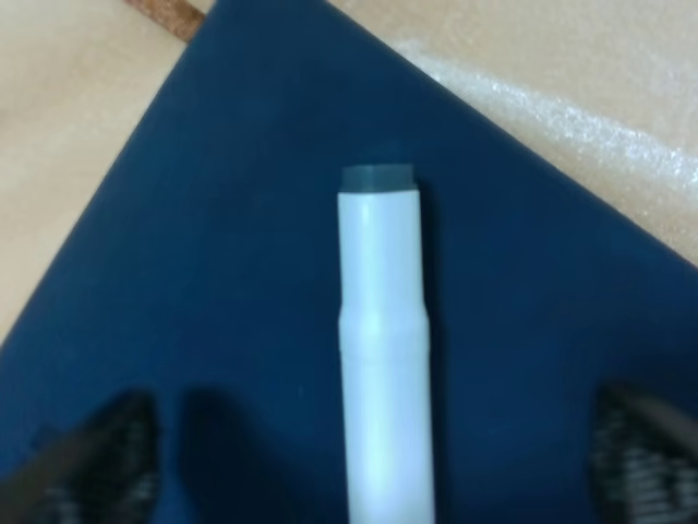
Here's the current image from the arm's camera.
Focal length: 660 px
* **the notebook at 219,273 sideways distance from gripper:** 3.1 centimeters left
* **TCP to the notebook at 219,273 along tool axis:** 3.9 centimeters
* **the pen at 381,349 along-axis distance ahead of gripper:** 1.9 centimeters
